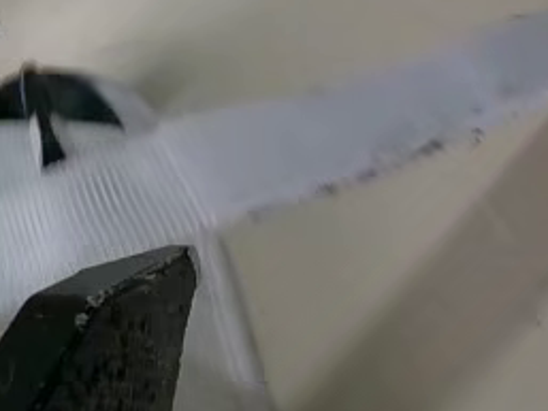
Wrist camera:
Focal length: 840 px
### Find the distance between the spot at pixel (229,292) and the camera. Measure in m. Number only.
0.16

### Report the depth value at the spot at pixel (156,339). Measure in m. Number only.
0.09

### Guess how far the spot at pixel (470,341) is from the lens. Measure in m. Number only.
0.13

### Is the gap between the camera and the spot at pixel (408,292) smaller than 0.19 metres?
Yes

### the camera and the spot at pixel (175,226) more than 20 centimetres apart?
No

